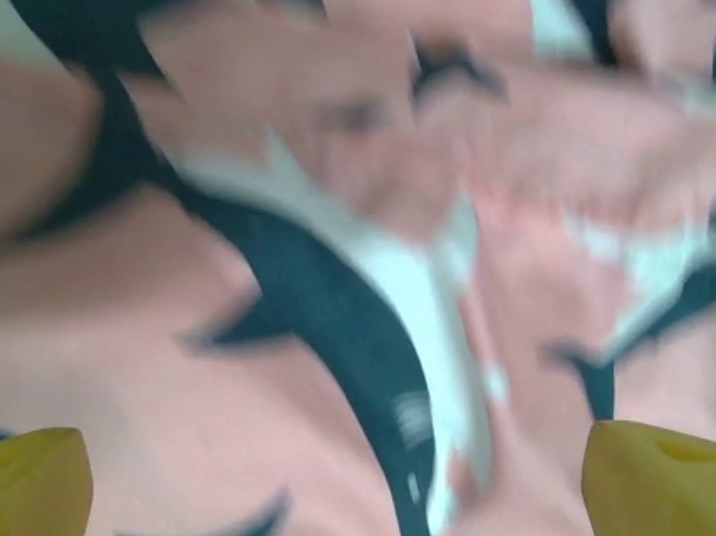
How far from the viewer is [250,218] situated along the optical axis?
197mm

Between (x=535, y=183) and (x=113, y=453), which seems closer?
(x=113, y=453)

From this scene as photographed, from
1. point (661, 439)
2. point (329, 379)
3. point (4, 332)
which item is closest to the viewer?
point (661, 439)

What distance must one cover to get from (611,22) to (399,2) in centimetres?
8.5

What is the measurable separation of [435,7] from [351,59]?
1.44 inches

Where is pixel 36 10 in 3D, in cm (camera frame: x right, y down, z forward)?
(-9.2, -7.4, 17.7)

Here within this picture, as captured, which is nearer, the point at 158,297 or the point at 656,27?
the point at 158,297

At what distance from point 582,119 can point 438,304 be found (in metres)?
0.09

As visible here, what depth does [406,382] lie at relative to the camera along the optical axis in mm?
211

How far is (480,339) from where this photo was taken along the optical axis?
0.23m

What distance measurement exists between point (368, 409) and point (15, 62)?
0.478 ft

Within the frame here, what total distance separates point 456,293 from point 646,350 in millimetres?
80

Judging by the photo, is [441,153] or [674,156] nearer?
[441,153]

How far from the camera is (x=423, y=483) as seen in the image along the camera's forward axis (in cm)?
21.8

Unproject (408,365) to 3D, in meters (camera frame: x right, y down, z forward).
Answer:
(0.016, 0.031, 0.211)

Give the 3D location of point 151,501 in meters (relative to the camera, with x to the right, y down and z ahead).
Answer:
(-0.058, 0.065, 0.185)

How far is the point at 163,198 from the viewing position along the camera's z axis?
0.19 meters

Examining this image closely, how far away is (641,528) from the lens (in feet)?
0.27

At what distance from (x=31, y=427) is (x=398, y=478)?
0.11m

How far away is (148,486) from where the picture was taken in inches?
7.30

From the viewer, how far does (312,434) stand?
0.674 feet

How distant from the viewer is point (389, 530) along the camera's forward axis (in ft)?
0.71

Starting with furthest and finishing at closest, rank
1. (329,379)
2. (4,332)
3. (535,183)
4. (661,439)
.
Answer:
(535,183) → (329,379) → (4,332) → (661,439)
